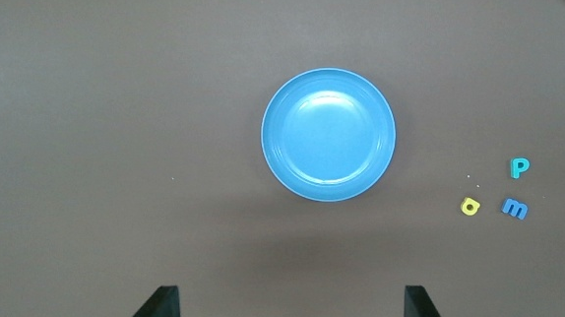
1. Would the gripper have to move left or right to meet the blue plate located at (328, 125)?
right
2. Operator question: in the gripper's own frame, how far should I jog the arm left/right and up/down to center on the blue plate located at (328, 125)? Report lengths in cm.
2.6 cm right, 6.3 cm up
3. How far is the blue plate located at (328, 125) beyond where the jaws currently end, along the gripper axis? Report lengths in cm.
42.1 cm
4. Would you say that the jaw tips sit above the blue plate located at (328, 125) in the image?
no
